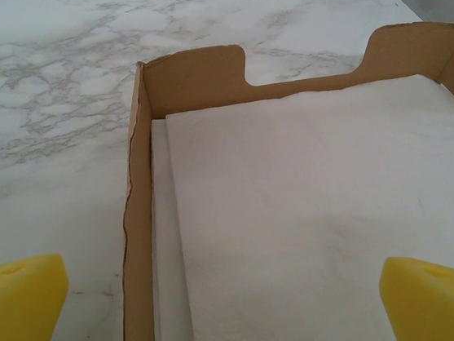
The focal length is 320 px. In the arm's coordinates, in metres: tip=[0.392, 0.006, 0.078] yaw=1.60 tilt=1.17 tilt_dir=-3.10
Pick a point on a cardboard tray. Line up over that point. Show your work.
Cardboard tray: pixel (133, 193)
Spot straight below the gripper: (225, 317)
Gap right in the image ≈ -0.036 m
Gap up in the image ≈ 0.035 m
Image right, in the arm's axes = (cos(yaw), sin(yaw)) = (cos(1.60), sin(1.60)) = (-0.029, 1.000)
Image up, in the arm's axes = (-sin(yaw), cos(yaw)) = (-1.000, -0.029)
Move = gap right × image right + gap up × image up = -0.036 × (-0.029, 1.000) + 0.035 × (-1.000, -0.029) = (-0.034, -0.037) m
Target = tip + move = (0.392, 0.006) + (-0.034, -0.037) = (0.358, -0.031) m
Distance to move = √((-0.034)² + (-0.037)²) = 0.050 m
Lined up to begin with (within 0.02 m)? 0.050 ≥ 0.02, so no
